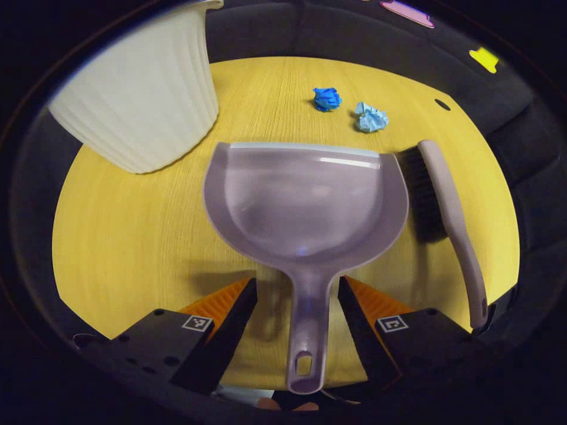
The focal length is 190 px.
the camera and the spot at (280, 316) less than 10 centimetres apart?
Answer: No
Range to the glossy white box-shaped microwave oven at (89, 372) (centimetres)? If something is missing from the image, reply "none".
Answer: none
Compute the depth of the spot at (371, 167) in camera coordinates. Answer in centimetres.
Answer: 17.6
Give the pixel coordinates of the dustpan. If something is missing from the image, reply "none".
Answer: (305, 200)
